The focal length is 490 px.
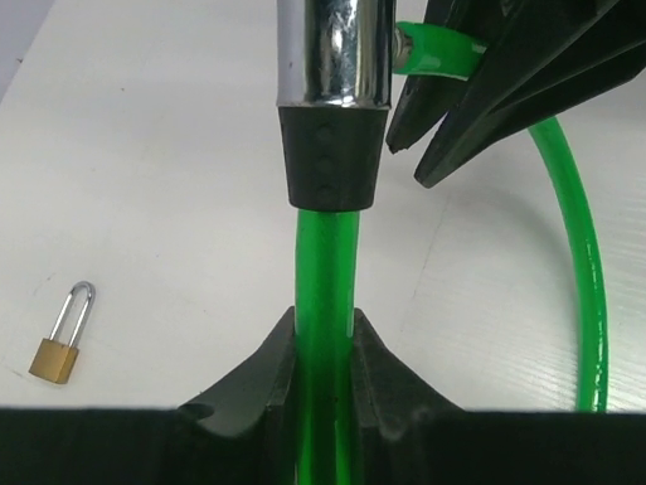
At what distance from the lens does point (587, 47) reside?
13.5cm

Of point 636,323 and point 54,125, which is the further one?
point 54,125

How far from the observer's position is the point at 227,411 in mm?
73

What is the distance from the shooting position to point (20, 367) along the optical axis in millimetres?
370

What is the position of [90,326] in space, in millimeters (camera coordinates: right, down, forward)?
(-169, 61, 356)

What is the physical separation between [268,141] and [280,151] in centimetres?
1.3

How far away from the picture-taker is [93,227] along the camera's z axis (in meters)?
0.386

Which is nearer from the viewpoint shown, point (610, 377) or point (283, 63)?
point (283, 63)

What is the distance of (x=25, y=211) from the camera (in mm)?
423

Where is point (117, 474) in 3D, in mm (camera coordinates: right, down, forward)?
(-13, 15, 32)

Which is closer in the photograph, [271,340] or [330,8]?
[330,8]

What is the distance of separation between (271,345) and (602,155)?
0.231 meters

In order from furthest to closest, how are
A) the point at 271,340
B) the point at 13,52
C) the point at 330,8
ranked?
the point at 13,52 → the point at 271,340 → the point at 330,8

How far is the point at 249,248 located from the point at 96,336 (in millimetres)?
133

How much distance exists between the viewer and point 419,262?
277mm

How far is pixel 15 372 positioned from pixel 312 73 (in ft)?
1.272

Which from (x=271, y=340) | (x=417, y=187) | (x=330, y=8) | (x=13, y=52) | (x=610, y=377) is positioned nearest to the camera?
(x=330, y=8)

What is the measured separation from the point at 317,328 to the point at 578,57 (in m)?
0.108

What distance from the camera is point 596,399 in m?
0.217

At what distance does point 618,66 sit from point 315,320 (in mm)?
128

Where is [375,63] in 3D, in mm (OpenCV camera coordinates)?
(9, -31, 87)

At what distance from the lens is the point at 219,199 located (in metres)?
0.347

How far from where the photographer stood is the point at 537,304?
0.247 metres
